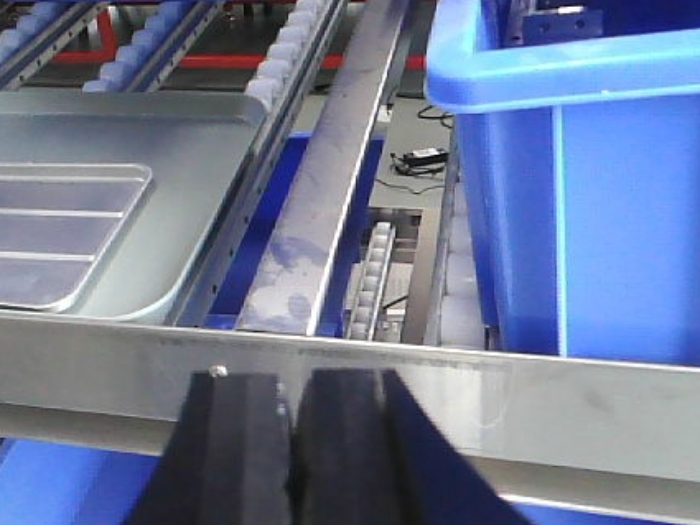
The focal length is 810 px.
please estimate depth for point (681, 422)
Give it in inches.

14.7in

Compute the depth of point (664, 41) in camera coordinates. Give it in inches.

11.1in

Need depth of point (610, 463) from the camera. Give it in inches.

15.5in

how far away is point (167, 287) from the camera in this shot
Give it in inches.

17.5in

